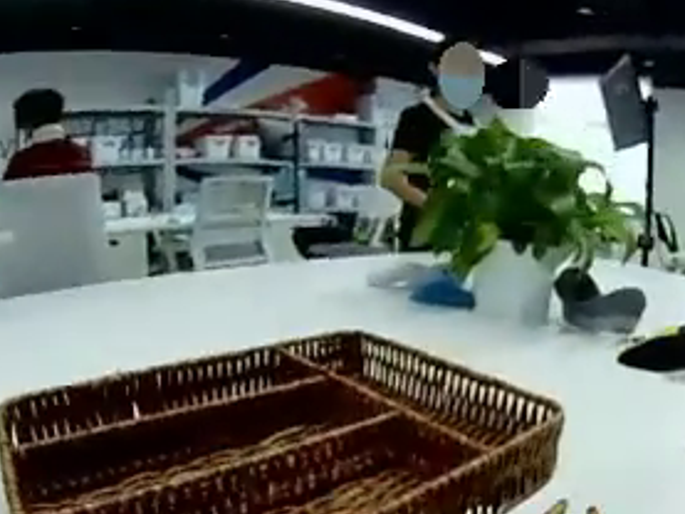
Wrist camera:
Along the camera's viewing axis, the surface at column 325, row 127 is 5.5 meters out.
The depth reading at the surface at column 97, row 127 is 4.6 meters.
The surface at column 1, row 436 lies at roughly 0.3 meters from the camera.
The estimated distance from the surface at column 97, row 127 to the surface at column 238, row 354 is 4.9 meters.
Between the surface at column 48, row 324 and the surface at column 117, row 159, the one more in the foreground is the surface at column 48, row 324.
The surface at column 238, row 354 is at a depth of 0.4 meters.
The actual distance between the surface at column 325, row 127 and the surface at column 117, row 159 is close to 2.2 meters.
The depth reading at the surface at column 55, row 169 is 2.0 meters.
